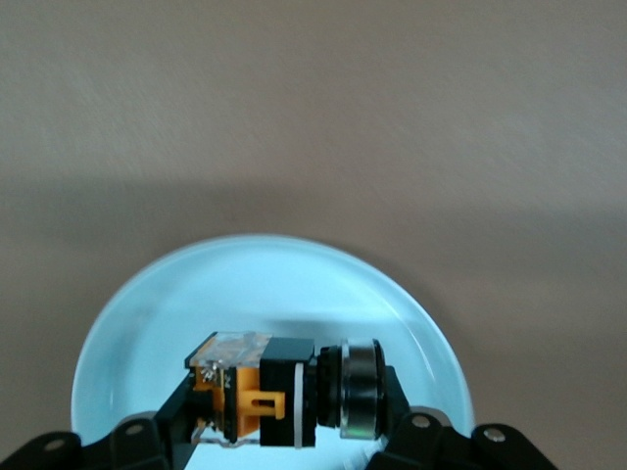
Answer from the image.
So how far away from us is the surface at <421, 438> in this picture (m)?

0.104 m.

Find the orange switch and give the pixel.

<285, 391>

